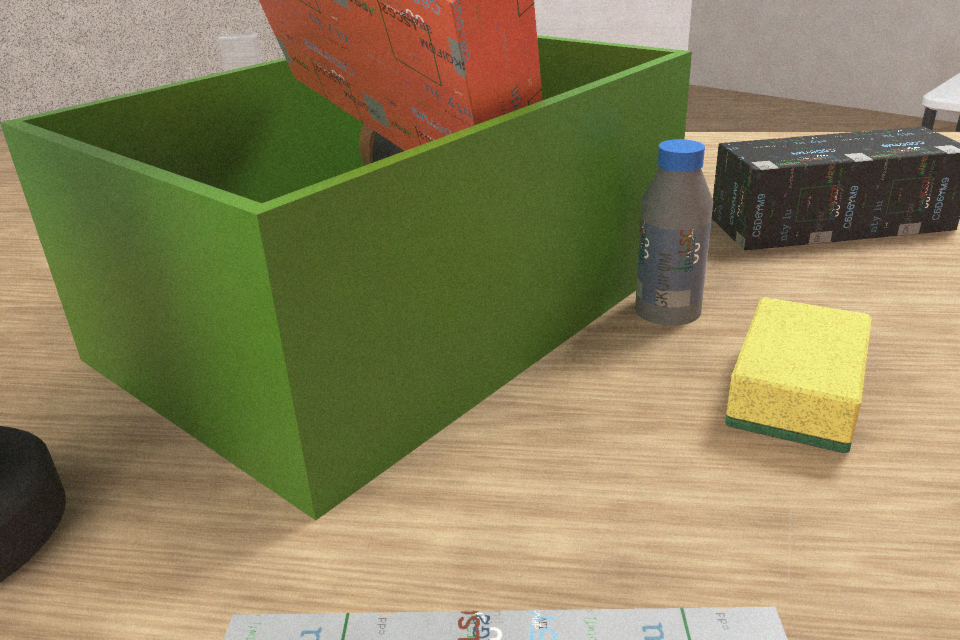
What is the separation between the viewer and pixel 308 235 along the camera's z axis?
353mm

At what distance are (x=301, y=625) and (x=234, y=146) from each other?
0.391 meters

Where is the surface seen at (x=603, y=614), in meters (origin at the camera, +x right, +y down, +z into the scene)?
(0.050, 0.119, 0.321)

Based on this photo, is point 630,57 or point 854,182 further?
point 854,182

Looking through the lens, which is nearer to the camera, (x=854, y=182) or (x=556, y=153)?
(x=556, y=153)

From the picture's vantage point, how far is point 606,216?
551 mm

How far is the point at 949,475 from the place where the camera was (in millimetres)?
422

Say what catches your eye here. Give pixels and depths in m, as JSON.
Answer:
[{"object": "box", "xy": [837, 187], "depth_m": 0.657}, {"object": "bottle", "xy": [674, 236], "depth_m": 0.537}]

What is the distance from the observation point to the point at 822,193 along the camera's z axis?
0.657 m

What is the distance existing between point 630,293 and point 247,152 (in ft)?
1.028

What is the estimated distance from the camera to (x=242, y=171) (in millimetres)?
609

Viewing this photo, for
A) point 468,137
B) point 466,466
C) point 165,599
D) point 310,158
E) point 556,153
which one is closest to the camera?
point 165,599

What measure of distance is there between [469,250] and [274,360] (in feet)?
0.427

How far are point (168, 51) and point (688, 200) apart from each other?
2.996 m

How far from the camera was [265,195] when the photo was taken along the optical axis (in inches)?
24.85

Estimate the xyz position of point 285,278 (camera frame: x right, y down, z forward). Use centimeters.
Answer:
(-8.6, -1.8, 35.0)

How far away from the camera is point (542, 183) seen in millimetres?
480

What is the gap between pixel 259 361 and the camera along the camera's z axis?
0.381 metres
